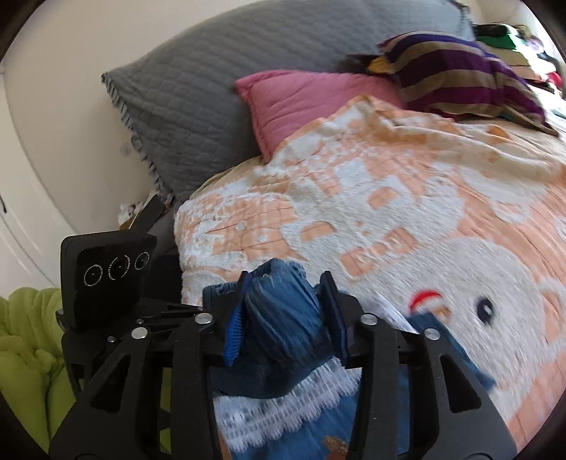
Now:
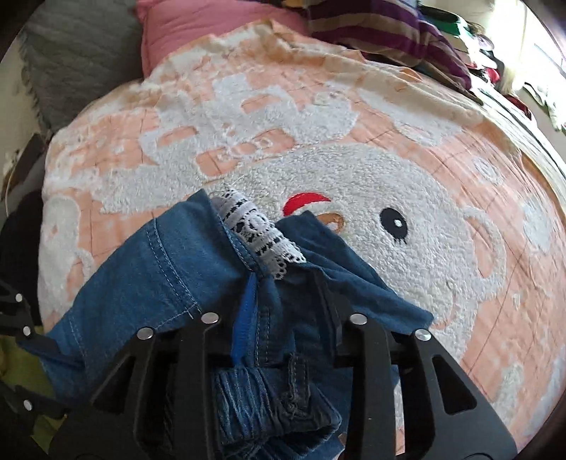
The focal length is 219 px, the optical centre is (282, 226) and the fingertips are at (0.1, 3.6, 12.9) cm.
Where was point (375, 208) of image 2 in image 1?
[473, 300]
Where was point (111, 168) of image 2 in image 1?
[260, 256]
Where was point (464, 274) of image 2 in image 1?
[532, 345]
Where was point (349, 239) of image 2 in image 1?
[452, 328]
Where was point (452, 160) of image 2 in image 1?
[537, 233]
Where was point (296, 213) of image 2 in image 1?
[420, 310]
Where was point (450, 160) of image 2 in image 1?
[535, 234]
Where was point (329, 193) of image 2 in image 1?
[442, 290]
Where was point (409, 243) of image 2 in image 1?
[493, 325]
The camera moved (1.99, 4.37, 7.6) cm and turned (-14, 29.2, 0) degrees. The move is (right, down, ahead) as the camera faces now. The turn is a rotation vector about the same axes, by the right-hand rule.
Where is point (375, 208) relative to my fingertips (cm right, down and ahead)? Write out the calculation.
Match in image 1: (473, 300)
Lens distortion: too large to triangulate
Estimated depth ≈ 17.5 cm
Right of the camera ≈ 8.0 cm
Down from the camera ≈ -1.5 cm
Offset = (right, down, depth) - fingertips = (8.0, -1.5, 17.5) - (0.1, 3.6, 12.9) = (7.9, -5.1, 4.6) cm
Is that point where the fingertips would close? no
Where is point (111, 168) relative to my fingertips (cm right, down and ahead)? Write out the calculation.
Match in image 1: (260, 256)
Lens distortion: too large to triangulate
Estimated depth ≈ 21.2 cm
Right of the camera ≈ -22.1 cm
Down from the camera ≈ -7.5 cm
Offset = (right, down, depth) - fingertips = (-22.1, -7.5, 21.2) - (0.1, 3.6, 12.9) = (-22.2, -11.1, 8.3) cm
Is that point where the fingertips would close? no
